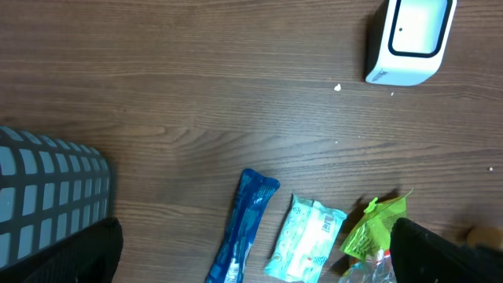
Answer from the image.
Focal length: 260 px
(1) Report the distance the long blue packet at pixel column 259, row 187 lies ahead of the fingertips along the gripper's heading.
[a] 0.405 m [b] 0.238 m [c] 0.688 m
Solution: b
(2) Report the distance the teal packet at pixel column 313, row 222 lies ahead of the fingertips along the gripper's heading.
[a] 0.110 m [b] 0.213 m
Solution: b
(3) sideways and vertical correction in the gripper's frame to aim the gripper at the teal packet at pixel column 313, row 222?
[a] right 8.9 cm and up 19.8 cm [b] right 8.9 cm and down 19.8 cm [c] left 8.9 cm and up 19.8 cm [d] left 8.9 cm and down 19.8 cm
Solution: b
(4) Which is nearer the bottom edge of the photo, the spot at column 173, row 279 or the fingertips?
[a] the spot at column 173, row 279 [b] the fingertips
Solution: a
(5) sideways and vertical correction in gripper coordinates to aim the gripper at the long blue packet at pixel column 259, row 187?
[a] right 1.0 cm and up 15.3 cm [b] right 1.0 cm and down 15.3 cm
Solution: b
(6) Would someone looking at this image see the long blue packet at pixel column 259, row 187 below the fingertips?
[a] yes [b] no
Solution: b
